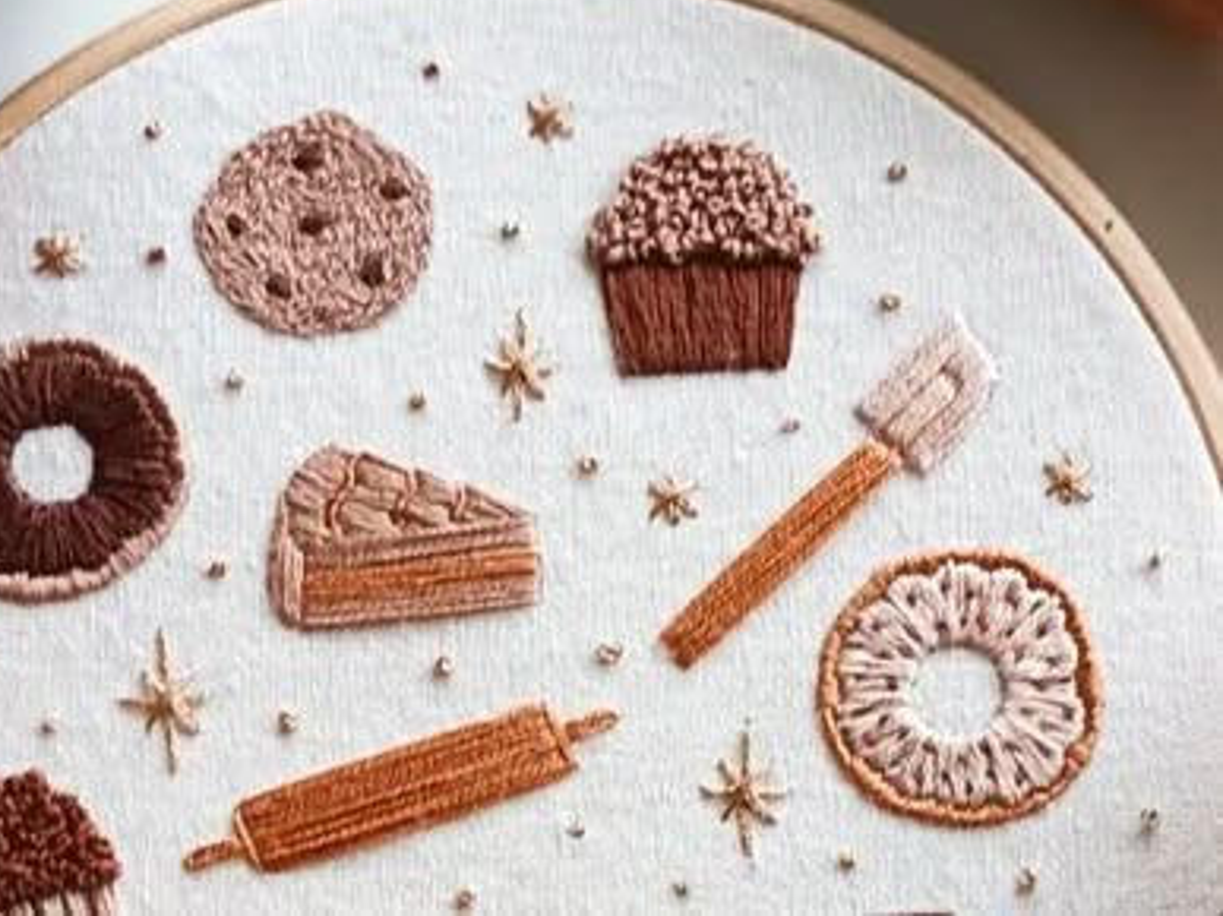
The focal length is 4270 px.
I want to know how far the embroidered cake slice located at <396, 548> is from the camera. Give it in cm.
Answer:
That's 46.6 cm.
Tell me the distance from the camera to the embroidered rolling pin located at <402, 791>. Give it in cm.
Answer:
I'd say 46.1 cm.
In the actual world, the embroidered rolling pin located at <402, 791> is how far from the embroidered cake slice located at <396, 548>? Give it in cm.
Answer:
Somewhere around 2.6 cm.
